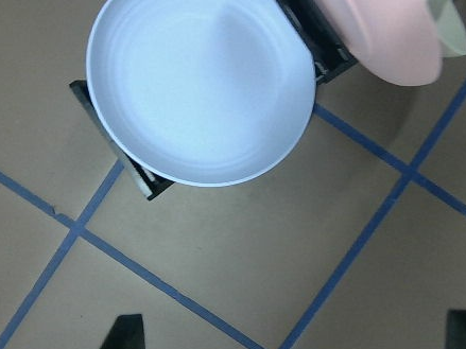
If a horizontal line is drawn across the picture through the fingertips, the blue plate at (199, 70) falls above it.
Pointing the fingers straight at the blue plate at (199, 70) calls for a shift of 65 millimeters to the left and 93 millimeters up.
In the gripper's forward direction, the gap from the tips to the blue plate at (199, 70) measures 303 millimeters.
